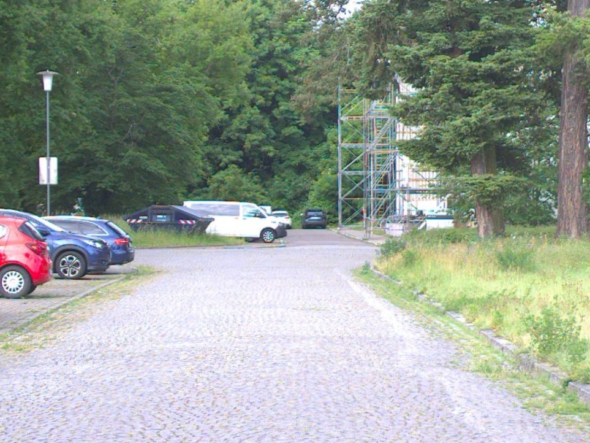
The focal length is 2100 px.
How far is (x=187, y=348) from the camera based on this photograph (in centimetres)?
2375

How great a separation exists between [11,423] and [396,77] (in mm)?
47010

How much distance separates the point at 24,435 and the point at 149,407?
1.88 metres

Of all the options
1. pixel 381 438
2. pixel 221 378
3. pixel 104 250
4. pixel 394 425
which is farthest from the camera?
pixel 104 250

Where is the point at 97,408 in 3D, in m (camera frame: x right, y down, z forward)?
(-1.53, 1.44, 16.35)

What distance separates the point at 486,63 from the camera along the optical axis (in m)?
59.0

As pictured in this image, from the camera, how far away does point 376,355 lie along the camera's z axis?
879 inches

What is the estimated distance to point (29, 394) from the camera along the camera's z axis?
18.0 meters

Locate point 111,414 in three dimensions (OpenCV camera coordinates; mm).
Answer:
(-1390, 1450, 15936)

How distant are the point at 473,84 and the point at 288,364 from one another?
130 feet

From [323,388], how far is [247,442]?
4.33 metres

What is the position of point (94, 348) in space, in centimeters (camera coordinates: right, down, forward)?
(-231, 145, 2428)

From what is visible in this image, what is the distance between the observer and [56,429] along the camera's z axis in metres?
15.1

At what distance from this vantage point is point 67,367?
2135cm

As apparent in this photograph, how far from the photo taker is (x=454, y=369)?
69.2 ft

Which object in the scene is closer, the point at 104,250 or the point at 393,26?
the point at 104,250

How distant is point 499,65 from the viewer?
59230 mm

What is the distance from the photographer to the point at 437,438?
46.5 feet

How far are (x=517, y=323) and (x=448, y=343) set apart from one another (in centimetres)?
96

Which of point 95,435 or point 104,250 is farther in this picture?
point 104,250

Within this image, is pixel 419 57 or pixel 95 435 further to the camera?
pixel 419 57

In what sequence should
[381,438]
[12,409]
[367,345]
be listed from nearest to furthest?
[381,438], [12,409], [367,345]

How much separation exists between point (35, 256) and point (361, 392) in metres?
21.0
